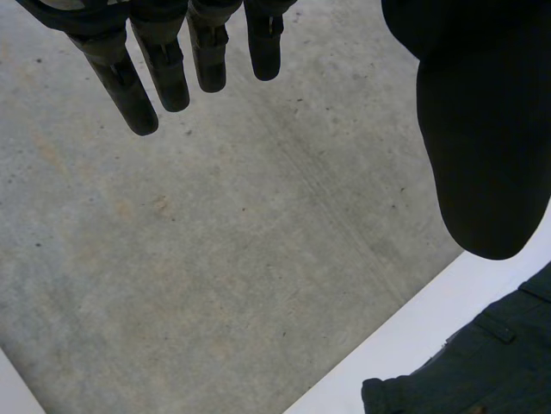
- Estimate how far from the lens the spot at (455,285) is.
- It's about 58.0 cm away.
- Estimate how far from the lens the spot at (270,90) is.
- It's about 64.5 cm away.
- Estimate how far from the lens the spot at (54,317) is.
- It's about 54.0 cm away.
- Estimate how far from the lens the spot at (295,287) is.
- It's about 60.4 cm away.
